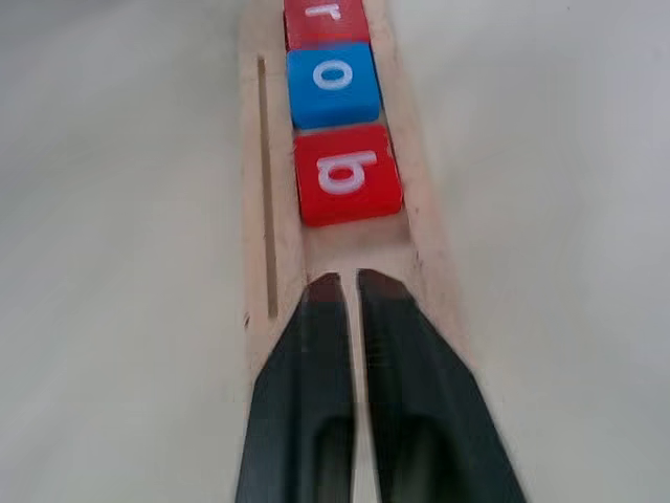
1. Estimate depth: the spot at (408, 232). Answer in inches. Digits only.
5
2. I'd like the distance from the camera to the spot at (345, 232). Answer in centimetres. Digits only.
12
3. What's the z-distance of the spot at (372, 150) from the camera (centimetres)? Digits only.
12
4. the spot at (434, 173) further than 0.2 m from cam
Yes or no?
no
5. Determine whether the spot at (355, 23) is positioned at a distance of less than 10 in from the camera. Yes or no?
yes
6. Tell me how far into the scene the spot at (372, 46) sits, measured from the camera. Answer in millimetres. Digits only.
146
